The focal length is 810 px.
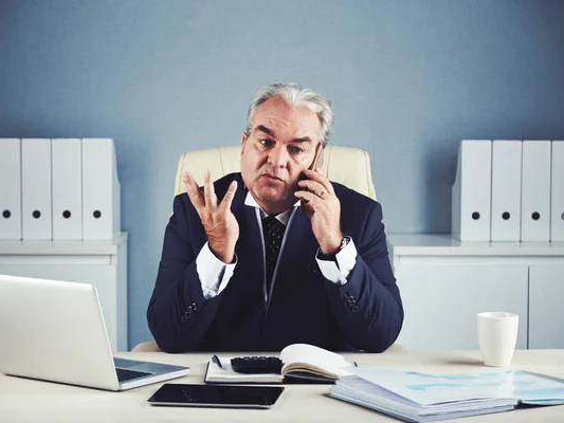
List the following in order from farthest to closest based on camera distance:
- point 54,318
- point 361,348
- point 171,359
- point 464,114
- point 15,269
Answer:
point 464,114 > point 15,269 > point 361,348 > point 171,359 > point 54,318

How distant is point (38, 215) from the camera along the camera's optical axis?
3.07m

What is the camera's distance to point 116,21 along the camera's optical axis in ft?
10.9

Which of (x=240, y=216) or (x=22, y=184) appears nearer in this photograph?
(x=240, y=216)

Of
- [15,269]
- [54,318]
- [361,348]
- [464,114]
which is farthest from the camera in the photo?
[464,114]

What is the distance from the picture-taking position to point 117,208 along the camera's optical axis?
10.7 feet

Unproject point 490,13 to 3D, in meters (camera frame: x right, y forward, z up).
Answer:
(0.87, 3.39, 0.83)

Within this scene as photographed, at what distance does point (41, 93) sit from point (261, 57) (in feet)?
3.03

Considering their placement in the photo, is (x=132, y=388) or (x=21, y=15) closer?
(x=132, y=388)

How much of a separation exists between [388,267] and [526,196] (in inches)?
51.6

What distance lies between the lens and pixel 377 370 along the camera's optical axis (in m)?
1.33

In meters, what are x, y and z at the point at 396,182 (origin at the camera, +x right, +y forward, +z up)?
(0.48, 3.44, 0.12)

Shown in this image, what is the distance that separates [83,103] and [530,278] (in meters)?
1.91

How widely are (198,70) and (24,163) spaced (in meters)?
0.81

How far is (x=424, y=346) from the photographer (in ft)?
9.85

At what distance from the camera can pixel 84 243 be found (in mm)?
2969

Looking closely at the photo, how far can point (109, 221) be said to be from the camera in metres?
3.06

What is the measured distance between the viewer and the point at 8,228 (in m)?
3.06

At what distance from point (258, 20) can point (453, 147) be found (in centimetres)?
97

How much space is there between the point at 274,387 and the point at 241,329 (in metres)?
0.68

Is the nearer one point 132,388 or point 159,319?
point 132,388

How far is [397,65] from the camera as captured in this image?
3.40m

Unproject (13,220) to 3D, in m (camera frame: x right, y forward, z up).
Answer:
(-1.02, 3.05, -0.03)
